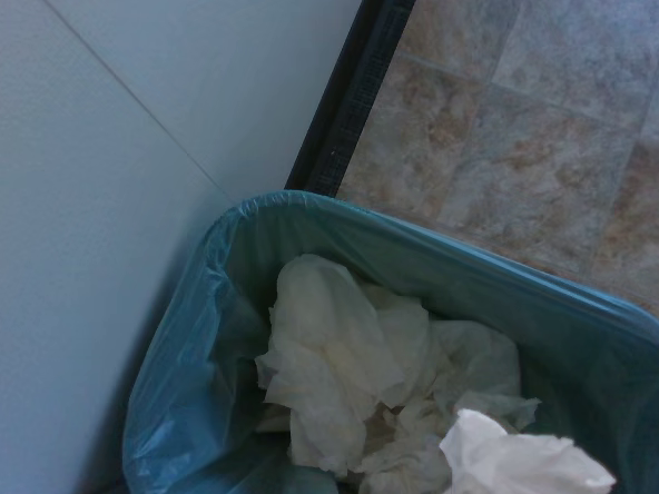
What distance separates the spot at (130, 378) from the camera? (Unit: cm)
44.3 cm

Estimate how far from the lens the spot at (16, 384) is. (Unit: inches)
12.3 in

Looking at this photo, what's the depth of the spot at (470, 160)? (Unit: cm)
90.7 cm

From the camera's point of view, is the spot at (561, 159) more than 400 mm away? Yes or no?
yes

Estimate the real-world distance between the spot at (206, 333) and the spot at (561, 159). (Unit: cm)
62.8 cm

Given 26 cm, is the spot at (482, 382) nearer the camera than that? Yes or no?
no

